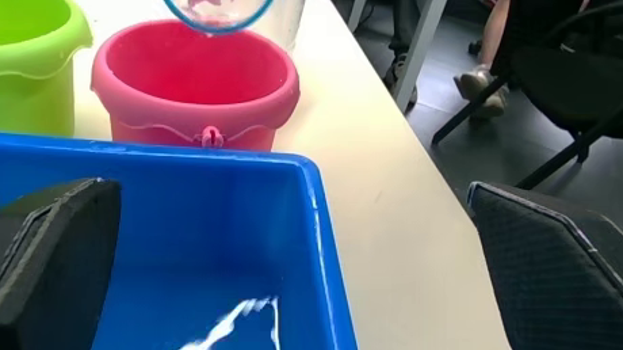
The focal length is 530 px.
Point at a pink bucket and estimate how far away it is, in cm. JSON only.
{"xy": [175, 86], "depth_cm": 32.4}
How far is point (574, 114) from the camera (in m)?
1.149
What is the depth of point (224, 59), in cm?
32.4
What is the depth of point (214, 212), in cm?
24.4
